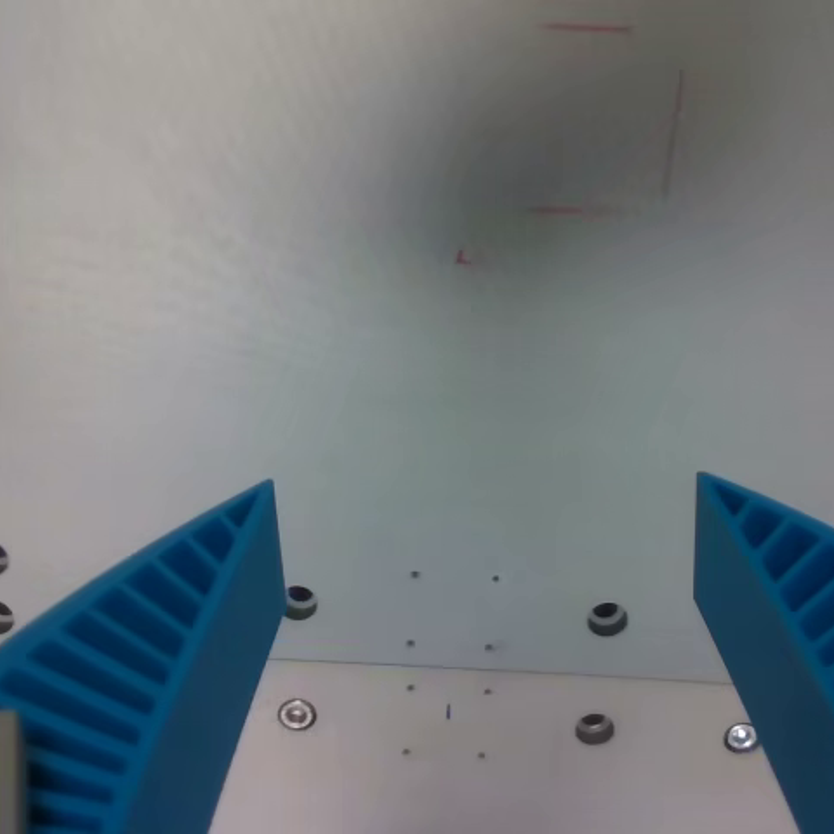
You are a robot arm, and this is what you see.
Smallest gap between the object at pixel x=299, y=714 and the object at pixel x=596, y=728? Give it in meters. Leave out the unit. 0.126
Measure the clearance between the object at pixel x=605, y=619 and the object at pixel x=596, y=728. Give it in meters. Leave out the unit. 0.044
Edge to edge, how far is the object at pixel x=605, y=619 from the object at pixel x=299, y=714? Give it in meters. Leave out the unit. 0.138
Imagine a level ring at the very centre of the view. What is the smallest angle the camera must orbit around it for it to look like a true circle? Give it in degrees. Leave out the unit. 23
